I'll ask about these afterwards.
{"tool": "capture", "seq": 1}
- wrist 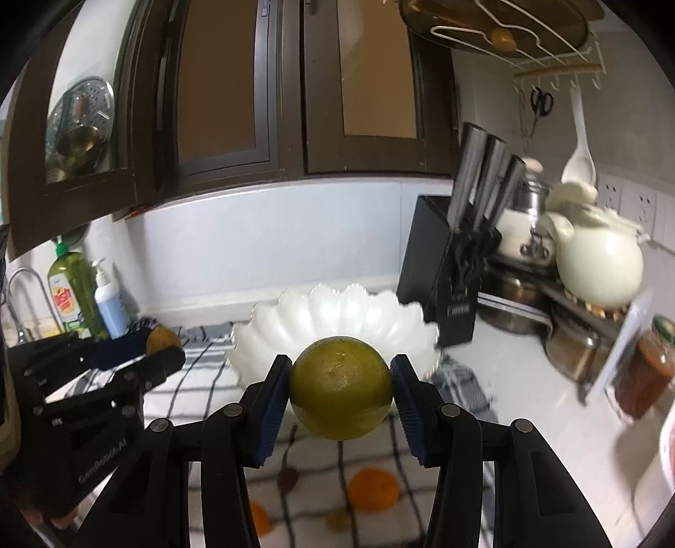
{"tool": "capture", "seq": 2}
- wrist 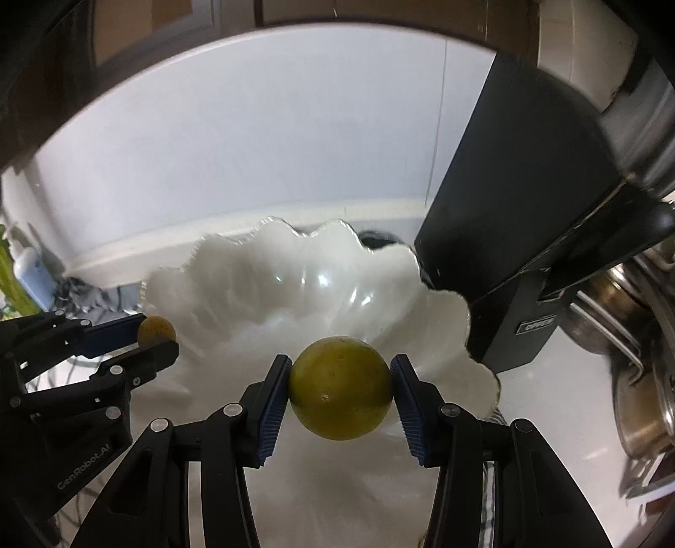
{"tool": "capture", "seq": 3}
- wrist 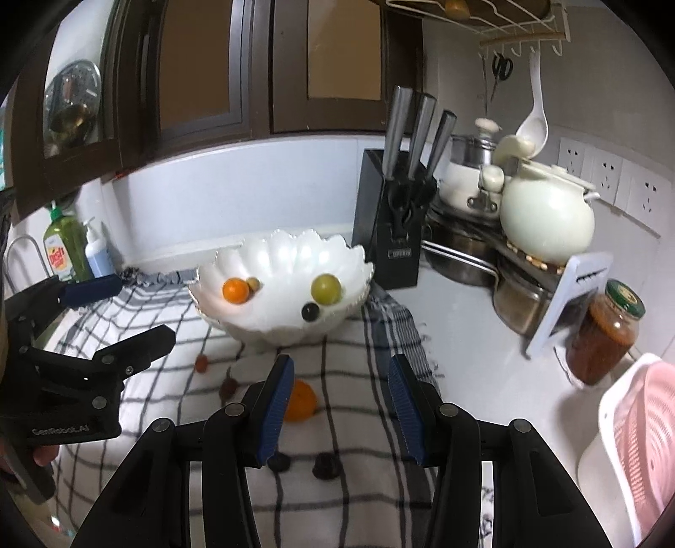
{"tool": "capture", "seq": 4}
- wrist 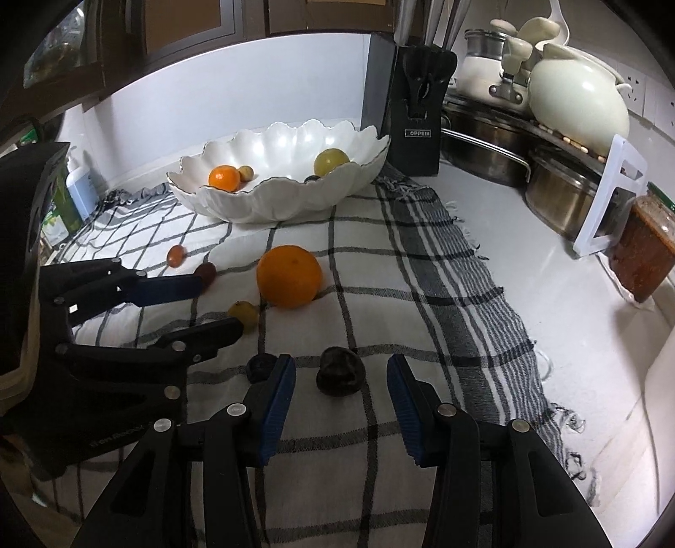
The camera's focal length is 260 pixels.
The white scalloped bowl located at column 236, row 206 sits 0.21 meters from the camera.
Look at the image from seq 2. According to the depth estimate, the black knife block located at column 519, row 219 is 0.11 meters from the camera.
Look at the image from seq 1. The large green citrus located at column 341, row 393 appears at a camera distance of 0.09 meters.
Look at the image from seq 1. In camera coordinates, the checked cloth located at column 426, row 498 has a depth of 0.18 meters.
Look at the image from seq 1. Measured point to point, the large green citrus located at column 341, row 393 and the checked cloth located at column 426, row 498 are 0.20 meters apart.
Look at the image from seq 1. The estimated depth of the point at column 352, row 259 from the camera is 0.50 meters.
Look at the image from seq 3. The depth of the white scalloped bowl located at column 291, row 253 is 0.48 meters.
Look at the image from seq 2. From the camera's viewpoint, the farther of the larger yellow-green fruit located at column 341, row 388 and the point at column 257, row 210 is the point at column 257, row 210.
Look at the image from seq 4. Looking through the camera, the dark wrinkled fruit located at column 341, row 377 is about 0.13 meters away.
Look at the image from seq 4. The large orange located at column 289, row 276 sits 0.17 meters from the camera.
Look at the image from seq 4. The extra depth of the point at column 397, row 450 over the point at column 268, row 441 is 0.05 meters.
